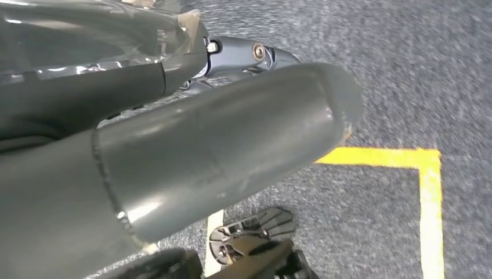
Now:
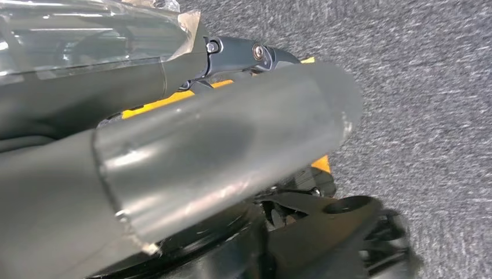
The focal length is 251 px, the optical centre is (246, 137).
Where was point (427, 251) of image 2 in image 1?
out of view
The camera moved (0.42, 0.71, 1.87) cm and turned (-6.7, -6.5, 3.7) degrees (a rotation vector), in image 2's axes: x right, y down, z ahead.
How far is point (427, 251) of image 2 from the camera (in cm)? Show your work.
Match in image 1: out of view, so can't triangulate
Depth ≈ 42.7 cm
